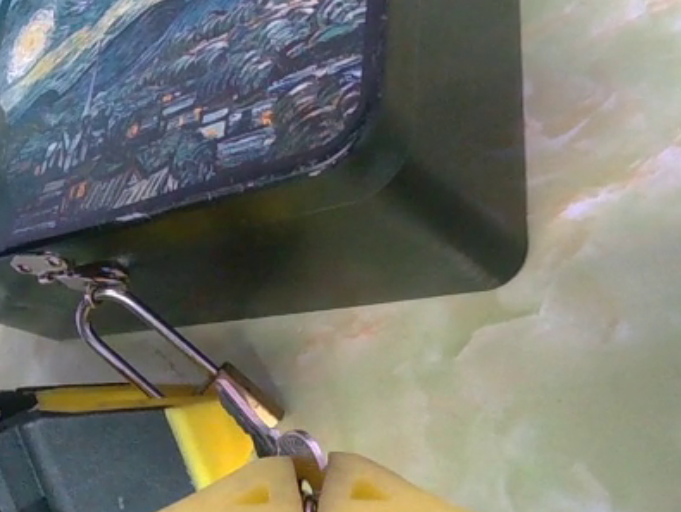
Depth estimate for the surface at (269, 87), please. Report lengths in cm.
Roughly 14.7 centimeters
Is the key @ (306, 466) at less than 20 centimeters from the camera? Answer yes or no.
Yes
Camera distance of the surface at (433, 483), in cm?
Roughly 18.6 centimeters
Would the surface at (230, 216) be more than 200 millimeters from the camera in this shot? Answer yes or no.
No
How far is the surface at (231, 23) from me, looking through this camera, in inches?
Roughly 6.5 inches
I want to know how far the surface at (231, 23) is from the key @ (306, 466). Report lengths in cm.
Roughly 11.7 centimeters
